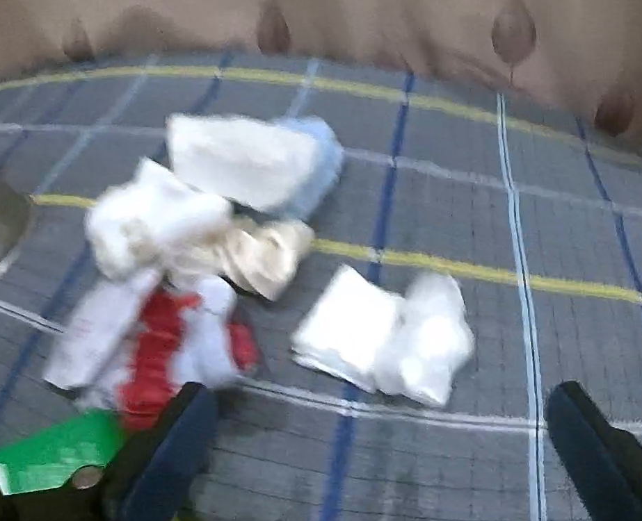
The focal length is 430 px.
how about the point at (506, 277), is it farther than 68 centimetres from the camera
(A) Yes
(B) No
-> (B) No
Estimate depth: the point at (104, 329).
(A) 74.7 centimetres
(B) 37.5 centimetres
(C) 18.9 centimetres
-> (C) 18.9 centimetres
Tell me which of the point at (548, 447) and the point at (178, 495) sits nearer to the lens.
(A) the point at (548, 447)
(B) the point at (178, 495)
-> (B) the point at (178, 495)
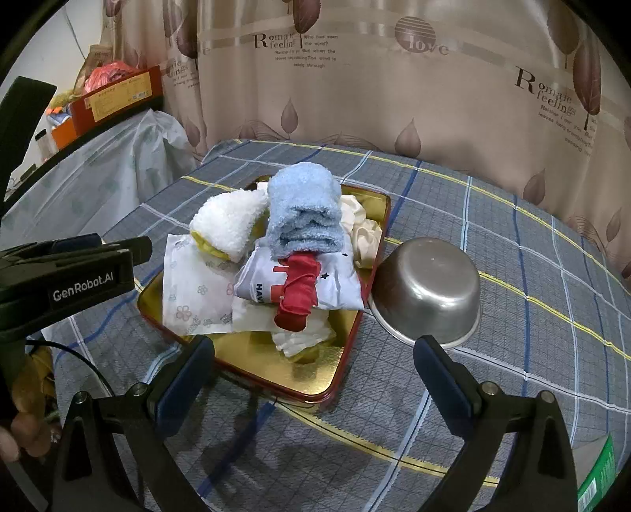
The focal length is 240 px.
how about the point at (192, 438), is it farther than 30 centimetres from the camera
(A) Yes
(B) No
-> (B) No
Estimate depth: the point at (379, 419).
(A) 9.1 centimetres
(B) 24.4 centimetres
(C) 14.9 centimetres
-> (C) 14.9 centimetres
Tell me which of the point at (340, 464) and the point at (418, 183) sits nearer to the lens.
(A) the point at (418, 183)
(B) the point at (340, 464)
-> (B) the point at (340, 464)
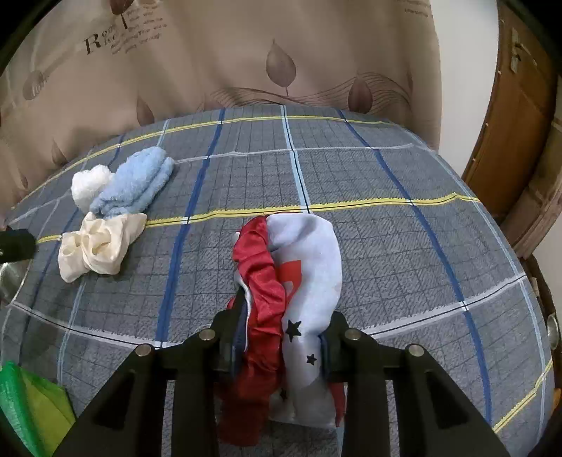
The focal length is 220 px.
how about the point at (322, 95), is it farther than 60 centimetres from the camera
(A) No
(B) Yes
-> (A) No
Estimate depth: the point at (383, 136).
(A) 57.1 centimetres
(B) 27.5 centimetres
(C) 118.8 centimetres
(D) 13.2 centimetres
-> (B) 27.5 centimetres
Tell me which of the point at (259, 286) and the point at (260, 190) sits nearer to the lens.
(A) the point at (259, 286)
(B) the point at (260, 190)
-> (A) the point at (259, 286)
